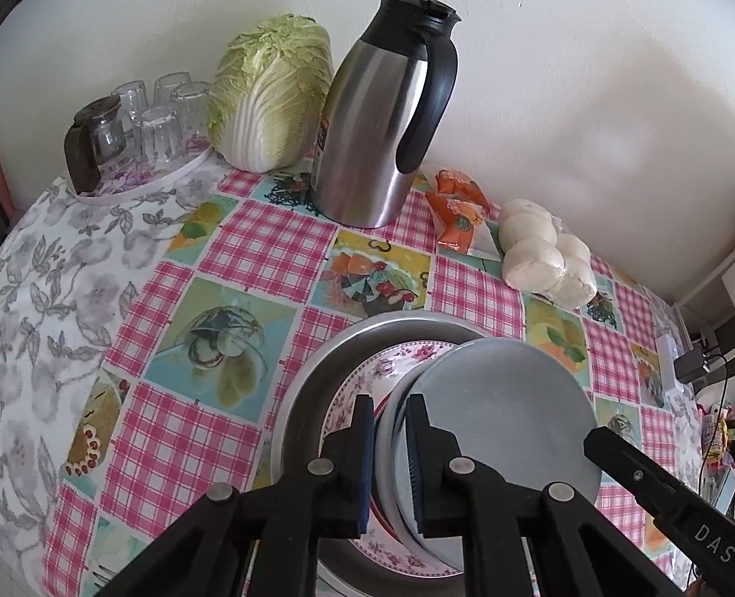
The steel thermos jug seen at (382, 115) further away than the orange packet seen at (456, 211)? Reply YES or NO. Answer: NO.
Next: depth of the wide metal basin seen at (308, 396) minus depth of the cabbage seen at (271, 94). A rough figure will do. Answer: -8 cm.
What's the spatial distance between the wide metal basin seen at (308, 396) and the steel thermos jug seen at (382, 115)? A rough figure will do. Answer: 26 cm.
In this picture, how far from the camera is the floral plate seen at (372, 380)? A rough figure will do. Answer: 23 cm.
